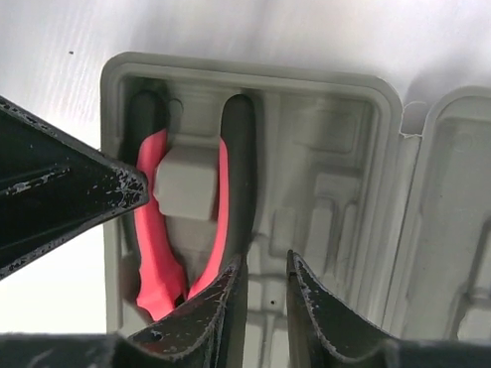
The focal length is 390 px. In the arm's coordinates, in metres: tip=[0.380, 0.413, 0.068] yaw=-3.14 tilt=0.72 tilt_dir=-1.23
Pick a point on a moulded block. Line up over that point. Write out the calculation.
Moulded block: pixel (186, 181)
Going straight down, the gripper lands at: (287, 238)
Offset right in the picture ≈ -0.044 m
Offset up in the picture ≈ 0.026 m
Picture right, in the arm's axes = (cos(yaw), sin(yaw)) = (cos(-3.14), sin(-3.14)) = (-1.000, -0.002)
Picture up, in the arm's axes = (-sin(yaw), cos(yaw)) = (0.002, -1.000)
Move = offset right · picture right + offset up · picture up = -0.044 · (-1.000, -0.002) + 0.026 · (0.002, -1.000) = (0.044, -0.026) m
Target = tip + move = (0.380, 0.413) + (0.044, -0.026) = (0.424, 0.387) m
Distance to move = √(0.044² + (-0.026)²) = 0.051 m
Lined up already (within 0.02 m)? 0.051 ≥ 0.02, so no
